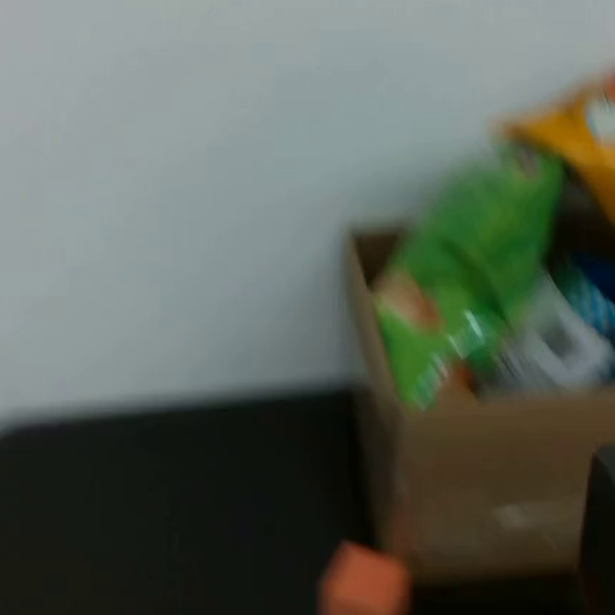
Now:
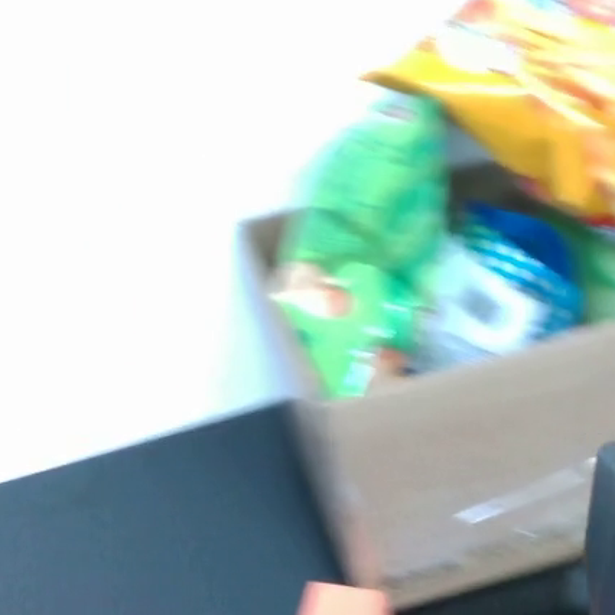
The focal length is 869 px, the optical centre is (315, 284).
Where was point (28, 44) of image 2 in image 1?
[187, 40]
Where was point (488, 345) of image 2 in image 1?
[558, 378]
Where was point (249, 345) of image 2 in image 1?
[331, 336]
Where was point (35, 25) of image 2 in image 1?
[197, 25]
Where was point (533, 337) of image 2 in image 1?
[602, 378]
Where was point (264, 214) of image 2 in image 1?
[372, 223]
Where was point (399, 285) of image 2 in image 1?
[489, 313]
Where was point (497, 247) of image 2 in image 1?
[585, 292]
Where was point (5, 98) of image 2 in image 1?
[158, 85]
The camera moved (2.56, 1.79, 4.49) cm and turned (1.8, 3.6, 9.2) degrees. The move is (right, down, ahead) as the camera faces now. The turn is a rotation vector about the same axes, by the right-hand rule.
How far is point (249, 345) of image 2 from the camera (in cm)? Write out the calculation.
In image 1: (331, 336)
Lens distortion: small
With the camera's turn undone = (331, 336) rotated by (-1.8, -3.6, -9.2) degrees = (287, 365)
Disparity in x = 287 - 249 = 38 px
Pixels from centre = 287 - 315 = -28 px
Depth = (focal length * move right - pixels from centre * move ahead) / disparity = (869 * 2.56 - (-28) * 4.49) / 38 = (2224.64 - (-125.72)) / 38 = 2350.36 / 38 = 61.9 cm
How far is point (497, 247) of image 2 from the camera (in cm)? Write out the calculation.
In image 1: (585, 292)
Lens distortion: small
With the camera's turn undone = (585, 292) rotated by (-1.8, -3.6, -9.2) degrees = (526, 281)
Disparity in y = 281 - 247 = 34 px
Pixels from centre = 281 - 284 = -3 px
Depth = (focal length * move down - pixels from centre * move ahead) / disparity = (869 * 1.79 - (-3) * 4.49) / 34 = (1555.51 - (-13.47)) / 34 = 1568.98 / 34 = 46.1 cm
